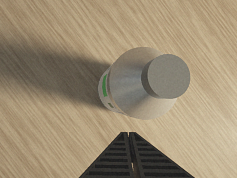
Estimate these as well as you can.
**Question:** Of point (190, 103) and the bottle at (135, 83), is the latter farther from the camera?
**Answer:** Nope

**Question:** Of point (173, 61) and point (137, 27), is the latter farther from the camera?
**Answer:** Yep

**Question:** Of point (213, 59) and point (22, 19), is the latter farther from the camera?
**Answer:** Nope

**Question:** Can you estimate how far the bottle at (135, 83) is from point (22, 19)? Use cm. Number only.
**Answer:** 20

